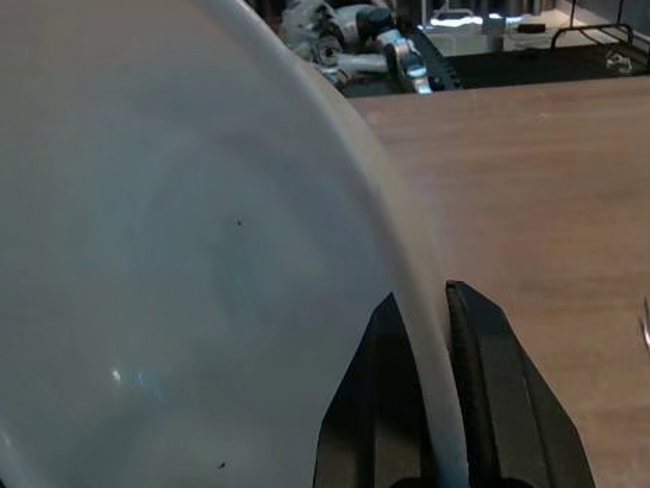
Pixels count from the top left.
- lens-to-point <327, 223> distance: 11.8 cm
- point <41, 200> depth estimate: 14.5 cm
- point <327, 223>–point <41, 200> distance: 7.5 cm
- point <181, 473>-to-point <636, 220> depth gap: 24.8 cm
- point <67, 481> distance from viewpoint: 14.8 cm
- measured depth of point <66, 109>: 13.1 cm
